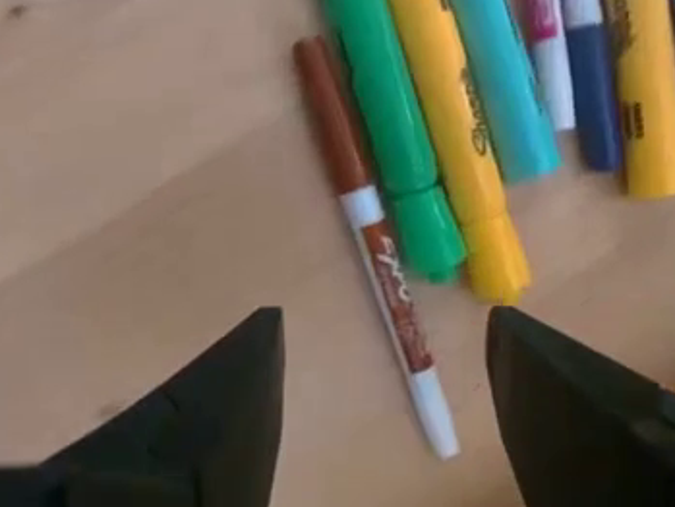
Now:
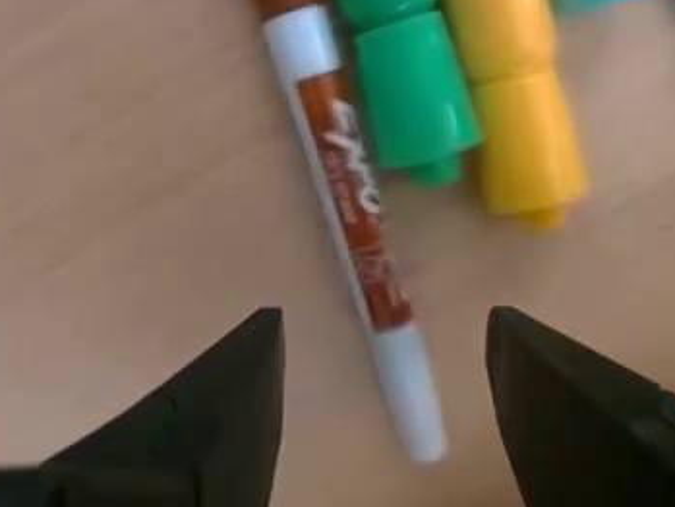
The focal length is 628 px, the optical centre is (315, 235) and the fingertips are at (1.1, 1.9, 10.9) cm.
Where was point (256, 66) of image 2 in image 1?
[336, 220]
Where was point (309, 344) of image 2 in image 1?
[368, 383]
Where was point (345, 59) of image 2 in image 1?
[387, 214]
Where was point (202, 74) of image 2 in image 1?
[302, 224]
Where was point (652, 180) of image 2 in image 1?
[574, 274]
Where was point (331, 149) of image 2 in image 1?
[381, 264]
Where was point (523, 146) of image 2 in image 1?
[492, 258]
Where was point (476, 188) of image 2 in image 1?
[468, 285]
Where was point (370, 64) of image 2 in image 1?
[401, 216]
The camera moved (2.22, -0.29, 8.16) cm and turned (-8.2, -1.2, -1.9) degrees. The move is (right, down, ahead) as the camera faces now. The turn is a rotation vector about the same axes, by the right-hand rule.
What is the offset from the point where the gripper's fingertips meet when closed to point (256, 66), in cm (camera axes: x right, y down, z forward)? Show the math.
In image 1: (336, 220)
Lens distortion: small
Without the rotation = (336, 220) rotated by (8.2, 1.2, 1.9) degrees = (352, 130)
Shift in x = 352 - 256 = 96 px
Pixels from centre = 352 - 315 = 37 px
Depth = (focal length * move right - pixels from centre * move ahead) / shift = (628 * 2.22 - 37 * 8.16) / 96 = (1394.16 - 301.92) / 96 = 1092.24 / 96 = 11.4 cm
Right of the camera = (x - centre x) * depth / focal length = (256 - 315) * 11.4 / 628 = -1.1 cm
Down from the camera = (y - centre y) * depth / focal length = (66 - 235) * 11.4 / 628 = -3.1 cm
From the fingertips = (right, down, depth) - fingertips = (-1.1, -3.1, 11.4) - (1.1, 1.9, 10.9) = (-2.2, -5.0, 0.5) cm
Would closing now pinch that exact spot? no
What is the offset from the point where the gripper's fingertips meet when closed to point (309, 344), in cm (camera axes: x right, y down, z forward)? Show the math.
In image 1: (368, 383)
Lens distortion: small
Without the rotation = (368, 383) rotated by (8.2, 1.2, 1.9) degrees = (377, 293)
Shift in x = 377 - 309 = 68 px
Pixels from centre = 377 - 315 = 62 px
Depth = (focal length * move right - pixels from centre * move ahead) / shift = (628 * 2.22 - 62 * 8.16) / 68 = (1394.16 - 505.92) / 68 = 888.24 / 68 = 13.1 cm
Right of the camera = (x - centre x) * depth / focal length = (309 - 315) * 13.1 / 628 = -0.1 cm
Down from the camera = (y - centre y) * depth / focal length = (344 - 235) * 13.1 / 628 = 2.3 cm
From the fingertips = (right, down, depth) - fingertips = (-0.1, 2.3, 13.1) - (1.1, 1.9, 10.9) = (-1.2, 0.4, 2.2) cm
Would closing now pinch that exact spot? no
